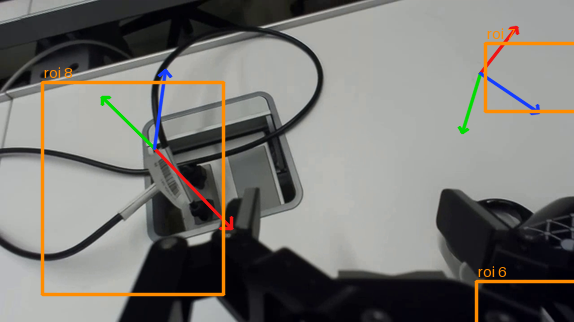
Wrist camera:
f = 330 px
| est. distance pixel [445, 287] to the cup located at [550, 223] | 19cm |
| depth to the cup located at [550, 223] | 22cm |
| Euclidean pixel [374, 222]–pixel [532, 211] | 15cm |
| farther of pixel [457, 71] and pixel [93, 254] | Pixel [457, 71] |
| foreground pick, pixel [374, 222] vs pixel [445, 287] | Pixel [445, 287] |
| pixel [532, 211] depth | 31cm |
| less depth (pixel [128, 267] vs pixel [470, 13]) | Pixel [128, 267] |
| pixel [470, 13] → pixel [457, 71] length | 11cm |
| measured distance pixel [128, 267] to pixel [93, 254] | 4cm |
